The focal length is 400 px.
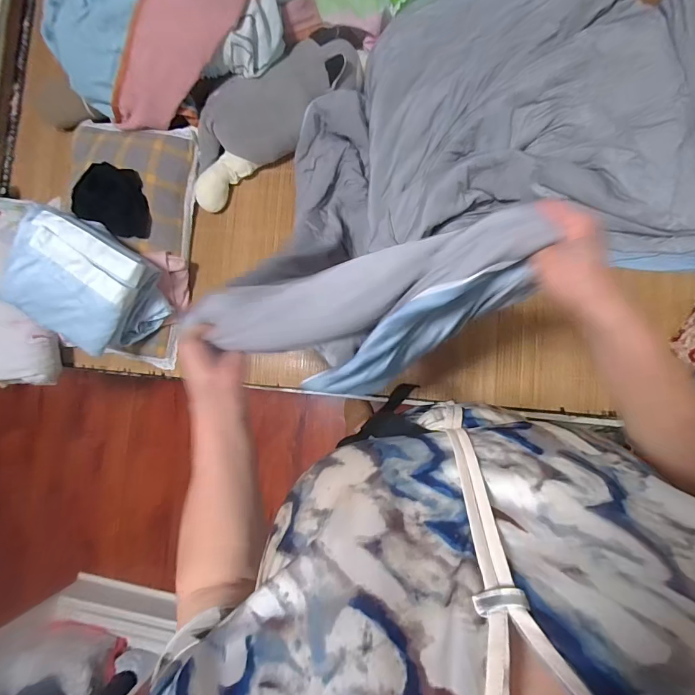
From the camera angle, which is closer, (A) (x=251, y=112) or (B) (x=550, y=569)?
(B) (x=550, y=569)

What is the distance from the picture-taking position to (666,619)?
0.181m

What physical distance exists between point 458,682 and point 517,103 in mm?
956

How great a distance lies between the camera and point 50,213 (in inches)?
31.92

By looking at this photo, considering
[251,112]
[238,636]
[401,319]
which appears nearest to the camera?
[238,636]

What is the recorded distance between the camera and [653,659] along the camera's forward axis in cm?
16.8

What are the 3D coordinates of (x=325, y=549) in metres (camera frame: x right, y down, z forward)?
(-0.014, 0.125, 0.247)

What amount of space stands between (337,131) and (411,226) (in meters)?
0.290

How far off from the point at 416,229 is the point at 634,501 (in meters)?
0.658

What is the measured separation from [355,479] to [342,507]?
2.6 cm

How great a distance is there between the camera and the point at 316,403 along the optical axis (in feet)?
4.448

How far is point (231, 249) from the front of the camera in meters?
0.983

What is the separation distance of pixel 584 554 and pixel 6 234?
4.009ft

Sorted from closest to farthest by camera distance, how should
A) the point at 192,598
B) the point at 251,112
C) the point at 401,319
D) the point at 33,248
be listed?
the point at 192,598, the point at 401,319, the point at 33,248, the point at 251,112

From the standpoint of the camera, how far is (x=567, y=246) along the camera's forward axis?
357mm

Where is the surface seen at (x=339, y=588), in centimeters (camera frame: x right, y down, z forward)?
(-0.4, 13.6, 22.6)

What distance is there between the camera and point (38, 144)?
1077 millimetres

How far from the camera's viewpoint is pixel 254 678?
0.650ft

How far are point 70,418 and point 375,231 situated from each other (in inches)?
52.30

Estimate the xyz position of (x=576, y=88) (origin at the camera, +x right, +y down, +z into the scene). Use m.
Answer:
(0.461, -0.523, 0.807)

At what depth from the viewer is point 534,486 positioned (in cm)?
25.8

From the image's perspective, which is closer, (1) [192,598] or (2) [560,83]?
(1) [192,598]

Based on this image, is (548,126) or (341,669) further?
(548,126)
